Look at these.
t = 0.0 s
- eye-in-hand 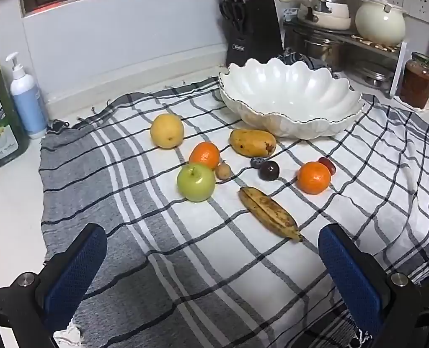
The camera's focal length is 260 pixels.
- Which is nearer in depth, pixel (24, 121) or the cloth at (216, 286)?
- The cloth at (216, 286)
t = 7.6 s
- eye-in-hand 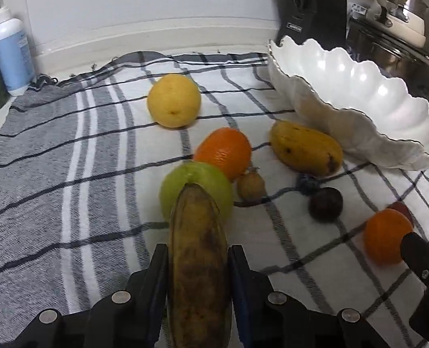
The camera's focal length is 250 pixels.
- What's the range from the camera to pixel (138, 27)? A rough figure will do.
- 15 inches
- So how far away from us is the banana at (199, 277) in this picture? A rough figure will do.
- 4 inches
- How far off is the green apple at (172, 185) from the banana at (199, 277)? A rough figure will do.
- 3 inches
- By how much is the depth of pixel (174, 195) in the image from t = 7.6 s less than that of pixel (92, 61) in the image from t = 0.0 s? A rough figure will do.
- 14 inches
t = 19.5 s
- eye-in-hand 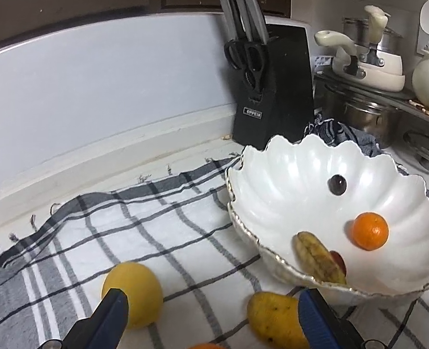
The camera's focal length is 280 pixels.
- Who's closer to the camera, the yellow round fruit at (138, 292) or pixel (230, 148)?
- The yellow round fruit at (138, 292)
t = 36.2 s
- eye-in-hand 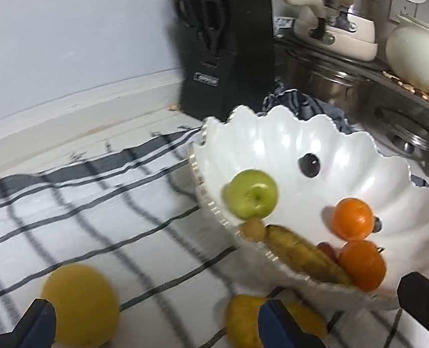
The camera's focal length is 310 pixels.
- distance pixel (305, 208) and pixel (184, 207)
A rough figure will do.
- 5 inches
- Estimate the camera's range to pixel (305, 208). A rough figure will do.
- 13 inches
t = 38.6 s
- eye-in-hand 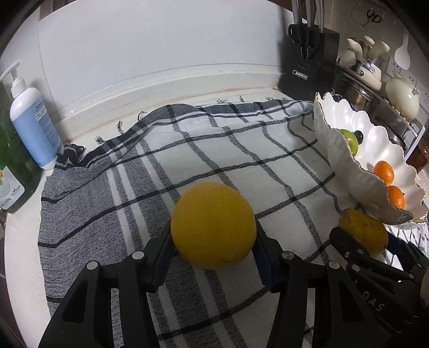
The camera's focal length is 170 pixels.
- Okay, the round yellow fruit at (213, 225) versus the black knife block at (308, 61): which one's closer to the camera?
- The round yellow fruit
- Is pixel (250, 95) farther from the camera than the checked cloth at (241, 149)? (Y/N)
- Y
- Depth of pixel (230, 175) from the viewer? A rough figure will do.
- 7 inches
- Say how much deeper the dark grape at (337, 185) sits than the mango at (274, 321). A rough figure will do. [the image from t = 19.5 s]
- 7 inches
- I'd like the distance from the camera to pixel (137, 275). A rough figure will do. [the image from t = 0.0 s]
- 10 inches
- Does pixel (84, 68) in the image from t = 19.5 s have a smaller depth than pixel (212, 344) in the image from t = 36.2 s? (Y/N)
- N
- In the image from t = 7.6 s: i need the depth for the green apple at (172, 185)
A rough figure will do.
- 6 inches
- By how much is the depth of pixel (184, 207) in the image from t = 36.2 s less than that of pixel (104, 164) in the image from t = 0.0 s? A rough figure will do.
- 3 inches
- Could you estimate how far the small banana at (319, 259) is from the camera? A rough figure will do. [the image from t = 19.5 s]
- 9 inches
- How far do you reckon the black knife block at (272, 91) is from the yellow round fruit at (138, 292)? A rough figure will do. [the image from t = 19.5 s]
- 15 inches
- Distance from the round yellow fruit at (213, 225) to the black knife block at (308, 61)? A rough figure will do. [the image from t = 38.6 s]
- 16 inches
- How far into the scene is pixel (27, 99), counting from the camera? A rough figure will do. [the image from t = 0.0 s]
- 15 inches
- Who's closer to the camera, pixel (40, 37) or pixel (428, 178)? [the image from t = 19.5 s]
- Pixel (40, 37)
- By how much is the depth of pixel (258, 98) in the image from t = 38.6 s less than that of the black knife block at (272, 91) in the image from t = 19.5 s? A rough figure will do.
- 5 inches
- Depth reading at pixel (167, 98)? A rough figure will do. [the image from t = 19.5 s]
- 18 inches
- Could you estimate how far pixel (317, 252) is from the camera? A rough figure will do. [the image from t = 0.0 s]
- 11 inches
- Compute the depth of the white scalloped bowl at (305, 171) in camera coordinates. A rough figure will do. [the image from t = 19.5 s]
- 15 inches
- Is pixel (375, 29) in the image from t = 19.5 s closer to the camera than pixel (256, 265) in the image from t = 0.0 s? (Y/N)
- N
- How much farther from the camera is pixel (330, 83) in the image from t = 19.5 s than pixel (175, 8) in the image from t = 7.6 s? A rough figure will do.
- 6 inches
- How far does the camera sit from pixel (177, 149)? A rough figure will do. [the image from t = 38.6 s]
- 8 inches
